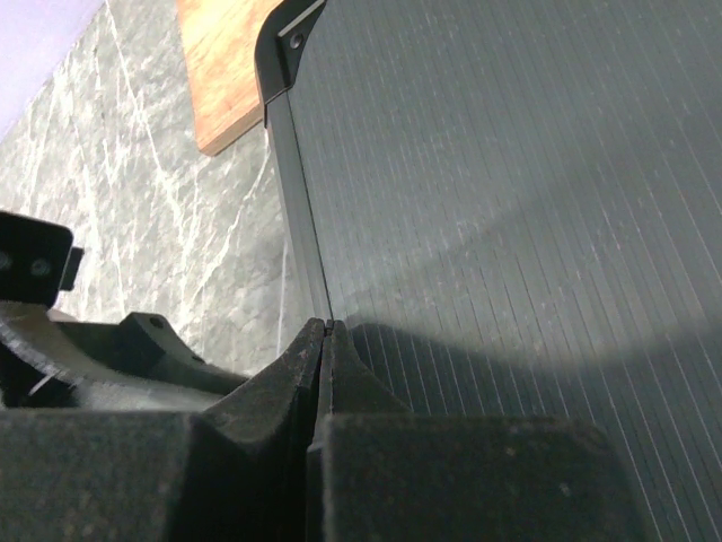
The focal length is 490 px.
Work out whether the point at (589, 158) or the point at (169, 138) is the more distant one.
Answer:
the point at (169, 138)
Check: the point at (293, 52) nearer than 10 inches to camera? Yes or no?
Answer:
yes
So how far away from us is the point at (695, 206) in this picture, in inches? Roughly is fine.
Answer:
4 inches
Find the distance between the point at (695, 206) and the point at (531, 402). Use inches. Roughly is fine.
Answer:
2 inches
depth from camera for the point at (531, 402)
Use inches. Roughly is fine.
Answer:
5 inches
